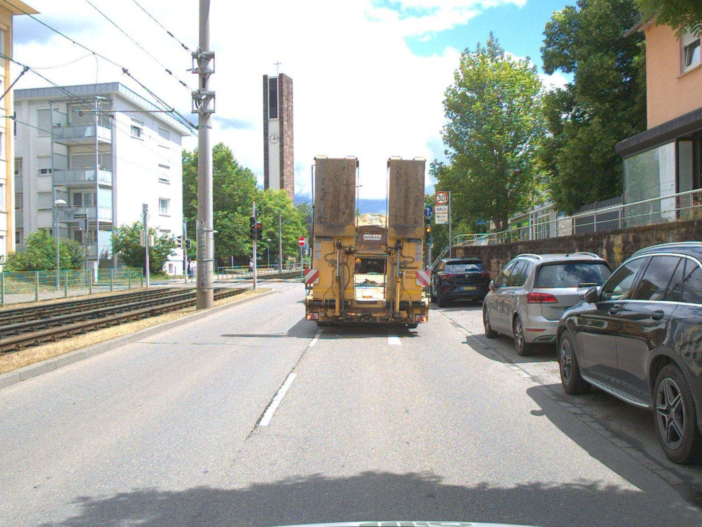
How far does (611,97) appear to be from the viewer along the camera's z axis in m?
23.9

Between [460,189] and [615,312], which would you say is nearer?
[615,312]

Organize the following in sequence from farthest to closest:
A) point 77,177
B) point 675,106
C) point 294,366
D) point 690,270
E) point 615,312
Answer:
point 77,177 → point 675,106 → point 294,366 → point 615,312 → point 690,270

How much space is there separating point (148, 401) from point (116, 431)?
4.22 ft

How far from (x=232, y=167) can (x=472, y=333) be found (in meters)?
62.5

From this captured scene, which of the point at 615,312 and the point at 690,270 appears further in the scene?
the point at 615,312

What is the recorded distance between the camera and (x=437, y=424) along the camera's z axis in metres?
6.68

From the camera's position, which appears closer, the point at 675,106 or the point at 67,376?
the point at 67,376

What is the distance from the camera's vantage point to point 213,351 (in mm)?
11882

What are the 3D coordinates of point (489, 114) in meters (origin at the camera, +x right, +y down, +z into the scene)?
(6.61, -6.74, 33.46)

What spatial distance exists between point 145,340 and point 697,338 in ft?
34.4

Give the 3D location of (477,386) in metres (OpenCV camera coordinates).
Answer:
(1.57, 1.46, 8.75)

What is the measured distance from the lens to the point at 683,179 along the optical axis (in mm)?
18110

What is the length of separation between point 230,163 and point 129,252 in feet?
78.0

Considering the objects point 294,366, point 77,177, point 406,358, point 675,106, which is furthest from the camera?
point 77,177

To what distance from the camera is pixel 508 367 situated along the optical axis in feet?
33.8

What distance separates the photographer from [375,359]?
11148 millimetres

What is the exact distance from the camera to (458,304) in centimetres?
2435

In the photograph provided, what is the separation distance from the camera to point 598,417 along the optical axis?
6.90 metres

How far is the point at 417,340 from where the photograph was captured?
542 inches

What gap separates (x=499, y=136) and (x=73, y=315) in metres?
21.1

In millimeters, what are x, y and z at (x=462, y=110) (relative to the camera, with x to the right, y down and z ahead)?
(5331, -6938, 33581)

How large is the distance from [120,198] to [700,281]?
175 ft
